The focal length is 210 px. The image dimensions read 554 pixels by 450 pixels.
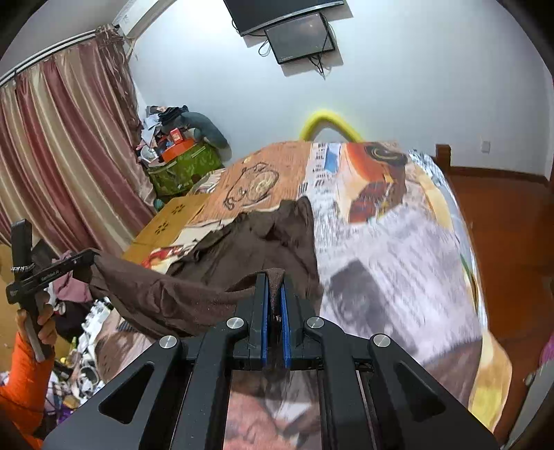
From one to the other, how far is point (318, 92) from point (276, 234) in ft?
4.147

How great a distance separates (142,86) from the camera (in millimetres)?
1557

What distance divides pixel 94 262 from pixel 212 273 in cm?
22.3

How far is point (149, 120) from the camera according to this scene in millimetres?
1612

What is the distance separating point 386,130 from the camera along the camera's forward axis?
1188 millimetres

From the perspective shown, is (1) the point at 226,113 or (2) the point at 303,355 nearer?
(2) the point at 303,355

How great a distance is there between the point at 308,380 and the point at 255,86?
5.458ft

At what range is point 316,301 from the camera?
294mm

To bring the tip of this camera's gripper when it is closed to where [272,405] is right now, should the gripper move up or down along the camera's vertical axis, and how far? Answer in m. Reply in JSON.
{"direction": "down", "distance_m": 0.160}

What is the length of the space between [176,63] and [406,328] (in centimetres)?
216.1

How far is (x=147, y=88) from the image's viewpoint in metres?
1.559

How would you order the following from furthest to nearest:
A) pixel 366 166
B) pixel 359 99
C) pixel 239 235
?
pixel 359 99 > pixel 366 166 > pixel 239 235

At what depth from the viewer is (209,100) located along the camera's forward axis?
150.7cm

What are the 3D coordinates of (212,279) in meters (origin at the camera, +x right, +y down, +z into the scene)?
(-0.107, 0.092, 0.382)

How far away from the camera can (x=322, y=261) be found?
1.112ft

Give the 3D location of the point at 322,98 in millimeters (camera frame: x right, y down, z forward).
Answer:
(350, -892, 1219)

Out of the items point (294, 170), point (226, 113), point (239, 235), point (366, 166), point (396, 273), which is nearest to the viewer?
point (396, 273)

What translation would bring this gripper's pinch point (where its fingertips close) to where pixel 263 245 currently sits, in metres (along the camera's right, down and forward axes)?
(-0.013, -0.007, 0.267)

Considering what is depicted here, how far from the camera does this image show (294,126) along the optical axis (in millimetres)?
1447

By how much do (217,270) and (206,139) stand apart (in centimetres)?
158.5

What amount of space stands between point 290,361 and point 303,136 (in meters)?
1.593

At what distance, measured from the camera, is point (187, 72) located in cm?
135.8

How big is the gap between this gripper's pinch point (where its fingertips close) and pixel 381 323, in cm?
19.0

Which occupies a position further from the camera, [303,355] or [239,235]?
[239,235]

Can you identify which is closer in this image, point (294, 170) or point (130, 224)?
point (294, 170)

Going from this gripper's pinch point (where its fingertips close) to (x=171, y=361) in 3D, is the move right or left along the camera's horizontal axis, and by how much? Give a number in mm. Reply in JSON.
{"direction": "left", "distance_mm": 34}

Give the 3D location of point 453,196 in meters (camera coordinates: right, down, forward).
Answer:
(0.515, -0.096, 0.434)
